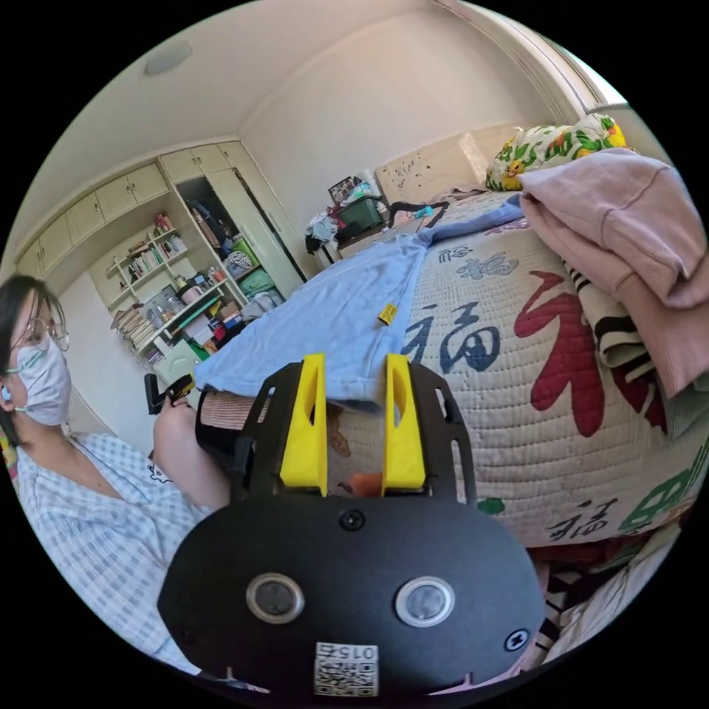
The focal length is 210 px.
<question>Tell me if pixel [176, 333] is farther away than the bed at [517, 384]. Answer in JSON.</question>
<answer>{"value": true}</answer>
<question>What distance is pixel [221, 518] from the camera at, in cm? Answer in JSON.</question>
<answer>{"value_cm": 4.1}</answer>
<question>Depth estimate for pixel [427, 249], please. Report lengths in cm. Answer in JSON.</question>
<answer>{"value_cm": 39.1}</answer>
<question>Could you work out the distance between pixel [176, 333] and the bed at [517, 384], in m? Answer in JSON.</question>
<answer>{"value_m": 2.371}</answer>
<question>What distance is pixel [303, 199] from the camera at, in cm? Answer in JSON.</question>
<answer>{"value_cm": 217.8}</answer>
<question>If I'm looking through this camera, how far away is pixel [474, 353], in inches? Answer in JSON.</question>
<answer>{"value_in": 5.6}</answer>
